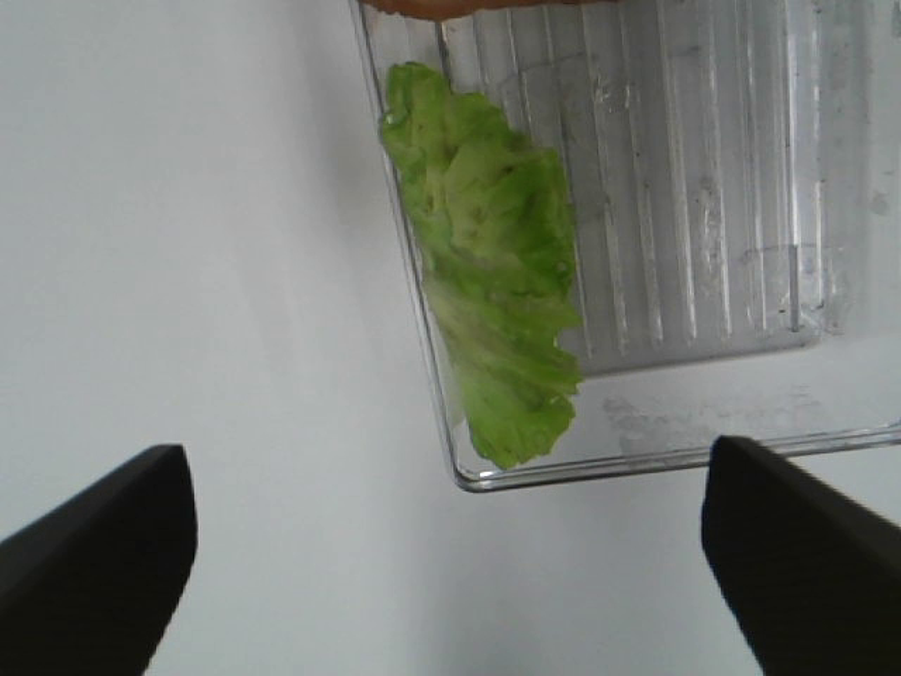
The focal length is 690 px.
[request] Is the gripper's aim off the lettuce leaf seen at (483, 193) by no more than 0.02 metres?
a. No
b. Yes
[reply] a.
